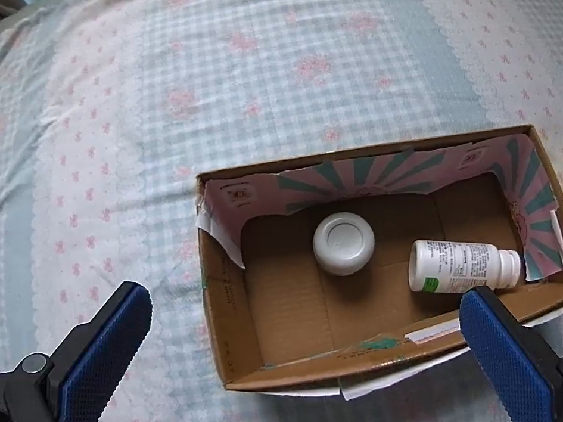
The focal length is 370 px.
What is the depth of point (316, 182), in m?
0.331
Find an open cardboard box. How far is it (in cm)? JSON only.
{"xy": [242, 348], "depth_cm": 27.9}
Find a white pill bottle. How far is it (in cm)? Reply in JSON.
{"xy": [462, 266], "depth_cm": 30.7}
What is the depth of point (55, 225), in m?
0.381
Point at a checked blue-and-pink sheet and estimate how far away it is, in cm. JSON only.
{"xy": [128, 116], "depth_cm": 43.6}
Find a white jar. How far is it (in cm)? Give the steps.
Pixel: (343, 244)
Opposite edges: (343, 212), (343, 276)
Size in the image = 276 − 212 = 64 px
True size ≈ 5.8 cm
Distance = focal length × true size ÷ size in the image = 370 × 5.8 ÷ 64 = 33.5 cm
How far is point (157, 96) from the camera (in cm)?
44.5
